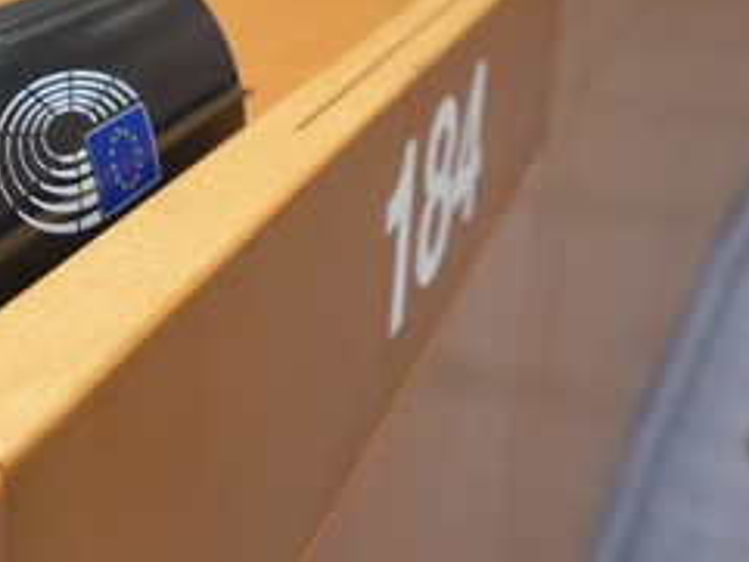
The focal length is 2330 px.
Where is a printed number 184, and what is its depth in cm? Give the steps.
Position in the image: (436, 194)
Edges: (393, 336), (480, 60)
Size in the image = sqrt((480 - 393)^2 + (336 - 60)^2) = 289 px
True size: about 11.0 cm
Depth = focal length * true size / size in the image = 2330 * 11.0 / 289 = 88.7 cm
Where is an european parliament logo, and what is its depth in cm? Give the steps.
Position in the image: (76, 150)
Edges: (10, 203), (138, 97)
Size in the image = sqrt((138 - 10)^2 + (203 - 97)^2) = 166 px
True size: about 4.7 cm
Depth = focal length * true size / size in the image = 2330 * 4.7 / 166 = 66.0 cm
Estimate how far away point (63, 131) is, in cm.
66.4
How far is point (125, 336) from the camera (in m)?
0.55
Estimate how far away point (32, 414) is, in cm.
51.6
